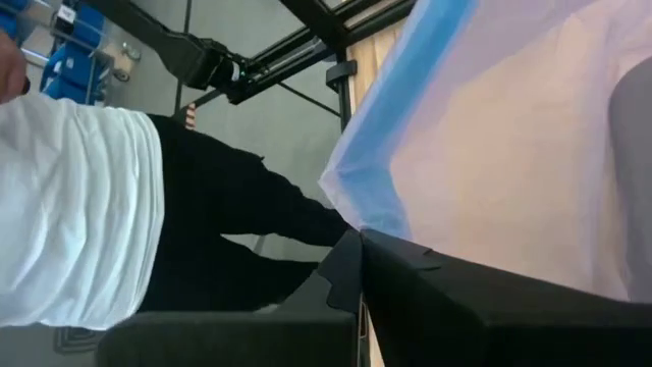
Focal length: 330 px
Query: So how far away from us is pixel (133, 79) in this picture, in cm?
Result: The camera is 309.2 cm from pixel (133, 79).
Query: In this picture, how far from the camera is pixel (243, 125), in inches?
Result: Depth: 77.3 in.
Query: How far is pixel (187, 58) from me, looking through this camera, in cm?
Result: 59.5 cm.
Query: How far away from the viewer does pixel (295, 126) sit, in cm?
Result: Approximately 170.8 cm.
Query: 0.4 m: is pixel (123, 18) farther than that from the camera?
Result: Yep.
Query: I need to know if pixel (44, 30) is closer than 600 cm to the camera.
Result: Yep.
